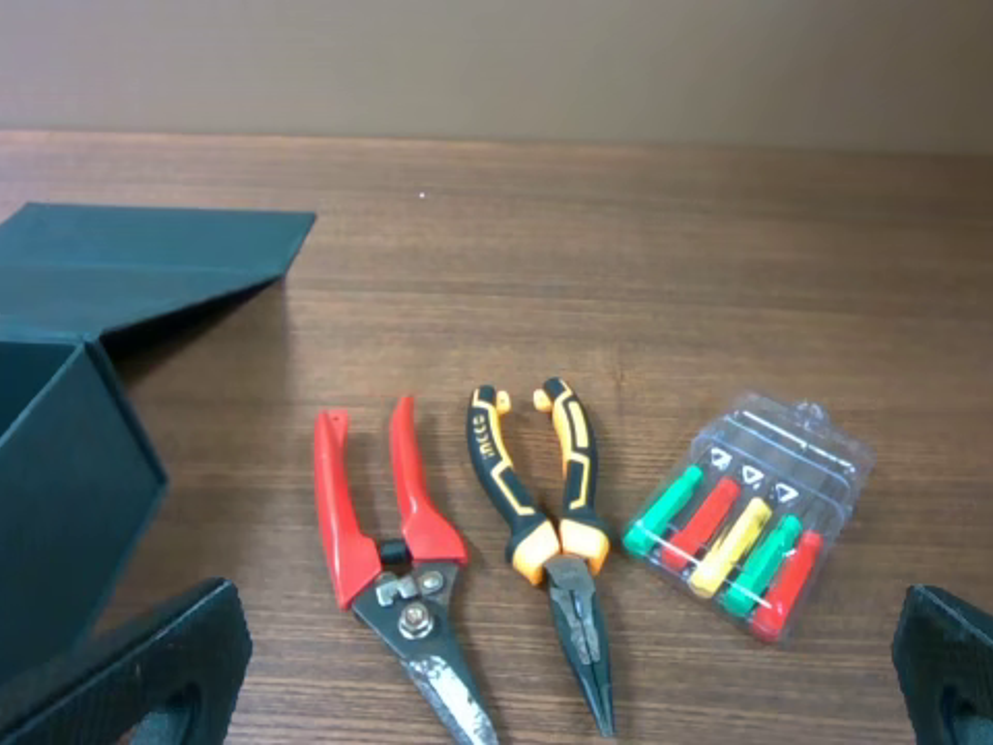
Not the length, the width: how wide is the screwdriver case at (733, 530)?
2.8 in

